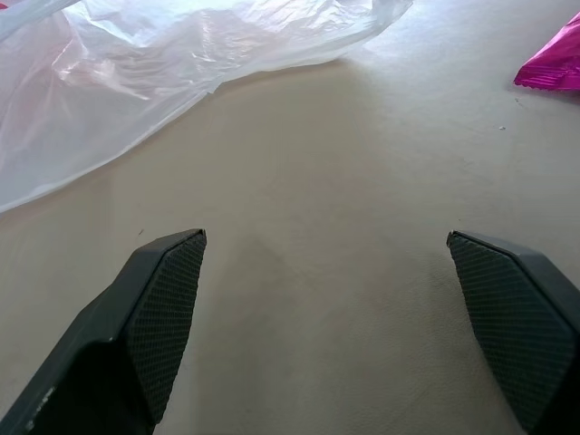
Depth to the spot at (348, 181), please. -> 5.4 inches from the camera.
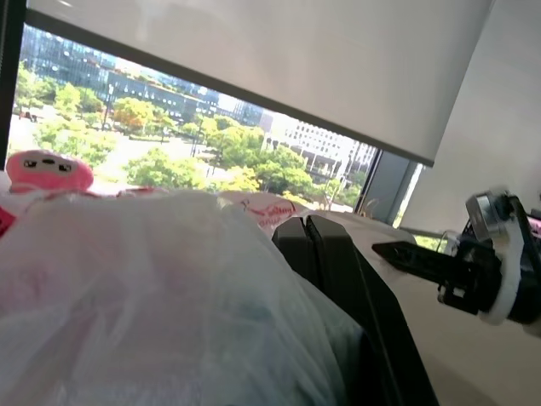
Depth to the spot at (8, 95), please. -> 19.0 inches from the camera.
